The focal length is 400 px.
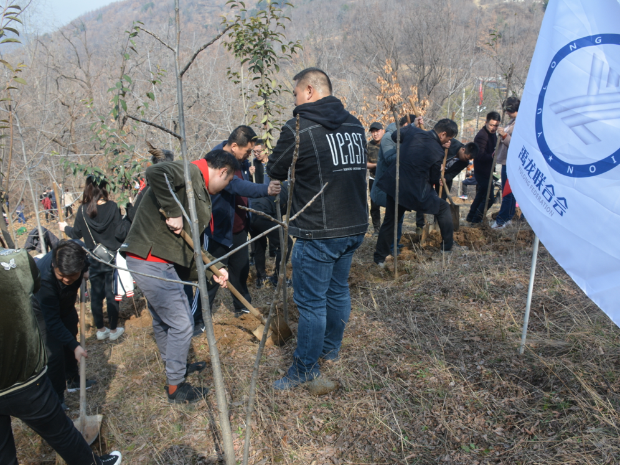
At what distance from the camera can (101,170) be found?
4419mm

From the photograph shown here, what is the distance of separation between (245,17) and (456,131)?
2994mm

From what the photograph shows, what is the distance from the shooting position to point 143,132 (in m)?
7.89

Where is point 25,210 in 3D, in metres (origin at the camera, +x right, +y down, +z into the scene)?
(-10.79, -0.85, 15.42)

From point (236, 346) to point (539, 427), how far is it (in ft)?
7.70

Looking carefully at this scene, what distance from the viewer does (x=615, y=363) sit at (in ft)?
8.51

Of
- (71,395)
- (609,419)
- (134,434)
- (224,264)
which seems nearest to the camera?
(609,419)

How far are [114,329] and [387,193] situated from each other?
135 inches

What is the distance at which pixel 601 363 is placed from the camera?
2.59 m

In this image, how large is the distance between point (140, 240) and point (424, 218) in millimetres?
5003

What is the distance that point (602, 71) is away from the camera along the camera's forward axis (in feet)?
6.63

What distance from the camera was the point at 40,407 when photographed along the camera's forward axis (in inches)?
75.3

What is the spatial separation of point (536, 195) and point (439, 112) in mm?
17110

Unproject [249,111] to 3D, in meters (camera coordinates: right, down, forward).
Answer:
(-0.83, -1.69, 5.58)

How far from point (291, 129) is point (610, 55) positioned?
5.56ft

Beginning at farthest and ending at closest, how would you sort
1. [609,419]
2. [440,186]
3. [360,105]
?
1. [360,105]
2. [440,186]
3. [609,419]

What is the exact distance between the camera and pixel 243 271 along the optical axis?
4123mm

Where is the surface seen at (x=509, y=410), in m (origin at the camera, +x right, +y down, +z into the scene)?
(1.17, 1.04, 2.33)

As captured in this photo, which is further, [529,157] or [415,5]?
[415,5]

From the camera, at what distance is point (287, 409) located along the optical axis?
255cm

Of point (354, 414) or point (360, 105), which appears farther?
point (360, 105)

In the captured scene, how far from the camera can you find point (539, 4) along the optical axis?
34.3m

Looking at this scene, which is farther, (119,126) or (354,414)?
(119,126)
